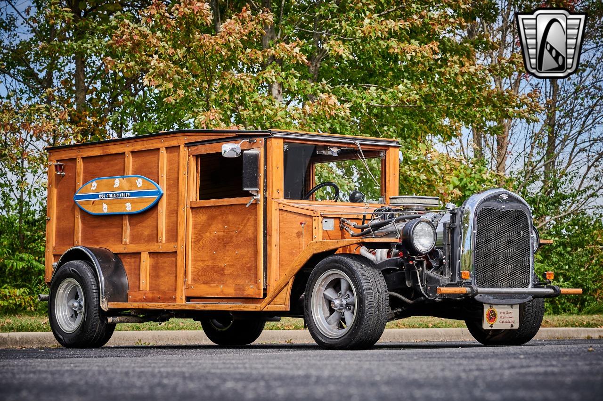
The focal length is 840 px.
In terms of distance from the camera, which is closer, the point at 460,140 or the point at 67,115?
the point at 67,115

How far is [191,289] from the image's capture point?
32.0 ft

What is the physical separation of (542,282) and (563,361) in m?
3.40

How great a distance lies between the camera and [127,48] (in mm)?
14758

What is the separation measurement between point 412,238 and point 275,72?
7.86 meters

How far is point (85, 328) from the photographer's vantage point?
33.2 ft

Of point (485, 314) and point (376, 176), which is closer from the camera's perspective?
point (485, 314)

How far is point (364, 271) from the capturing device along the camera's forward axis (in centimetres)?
785

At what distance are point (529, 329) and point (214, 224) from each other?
3.64 m

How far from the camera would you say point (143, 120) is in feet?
56.7

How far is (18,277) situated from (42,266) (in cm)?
79

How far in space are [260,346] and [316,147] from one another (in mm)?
2703

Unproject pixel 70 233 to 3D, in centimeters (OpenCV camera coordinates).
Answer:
(-304, 43, 1112)

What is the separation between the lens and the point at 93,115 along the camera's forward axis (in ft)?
57.6

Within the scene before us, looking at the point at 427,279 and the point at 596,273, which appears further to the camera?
the point at 596,273

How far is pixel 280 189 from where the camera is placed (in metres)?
9.25

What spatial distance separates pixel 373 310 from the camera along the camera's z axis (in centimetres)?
773

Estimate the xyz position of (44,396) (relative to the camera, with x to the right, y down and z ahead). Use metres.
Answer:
(-1.21, 0.93, 3.99)

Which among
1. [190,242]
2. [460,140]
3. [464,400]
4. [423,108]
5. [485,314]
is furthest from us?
[460,140]

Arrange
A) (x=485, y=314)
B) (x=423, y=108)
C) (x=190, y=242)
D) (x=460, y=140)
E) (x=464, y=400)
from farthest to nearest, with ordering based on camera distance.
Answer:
(x=460, y=140)
(x=423, y=108)
(x=190, y=242)
(x=485, y=314)
(x=464, y=400)

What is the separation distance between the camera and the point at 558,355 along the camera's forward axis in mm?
6184

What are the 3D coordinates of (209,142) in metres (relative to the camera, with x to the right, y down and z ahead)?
(-1.07, -0.68, 9.78)

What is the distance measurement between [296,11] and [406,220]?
986 cm
